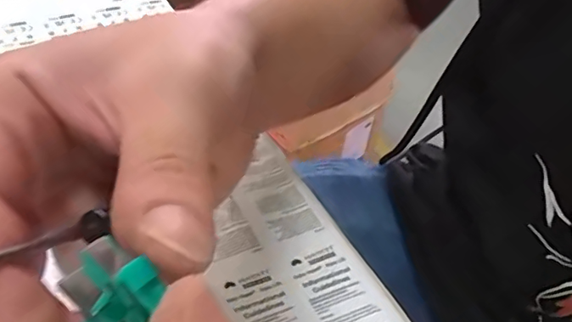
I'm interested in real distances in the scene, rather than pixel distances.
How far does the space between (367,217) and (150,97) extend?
0.863 feet

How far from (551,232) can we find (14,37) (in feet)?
1.139

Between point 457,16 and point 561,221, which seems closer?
point 561,221

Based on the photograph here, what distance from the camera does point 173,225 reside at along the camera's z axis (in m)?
0.097

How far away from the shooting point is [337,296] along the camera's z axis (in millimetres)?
237

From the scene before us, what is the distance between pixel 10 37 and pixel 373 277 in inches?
11.61

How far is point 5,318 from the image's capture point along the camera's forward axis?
0.094 metres

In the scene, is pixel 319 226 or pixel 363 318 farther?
pixel 319 226

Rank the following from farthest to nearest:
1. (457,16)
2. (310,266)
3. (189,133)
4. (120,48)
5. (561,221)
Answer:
(457,16)
(310,266)
(561,221)
(120,48)
(189,133)

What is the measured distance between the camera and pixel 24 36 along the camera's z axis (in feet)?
1.174

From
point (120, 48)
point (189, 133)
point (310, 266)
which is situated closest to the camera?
point (189, 133)

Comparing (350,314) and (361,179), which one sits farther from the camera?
(361,179)

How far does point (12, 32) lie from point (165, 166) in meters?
0.310

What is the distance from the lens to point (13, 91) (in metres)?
0.130

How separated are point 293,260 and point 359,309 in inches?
1.52

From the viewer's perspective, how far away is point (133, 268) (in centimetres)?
9.4

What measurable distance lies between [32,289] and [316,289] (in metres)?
0.157

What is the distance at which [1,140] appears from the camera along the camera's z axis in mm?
120

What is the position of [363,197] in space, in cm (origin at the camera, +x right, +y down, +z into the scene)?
(5.6, 2.7, 38.8)

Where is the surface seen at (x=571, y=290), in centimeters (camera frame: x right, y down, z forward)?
(12.1, 5.6, 23.0)

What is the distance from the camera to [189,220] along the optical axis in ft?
0.328

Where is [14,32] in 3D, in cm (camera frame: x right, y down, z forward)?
(-19.3, -9.1, 35.7)
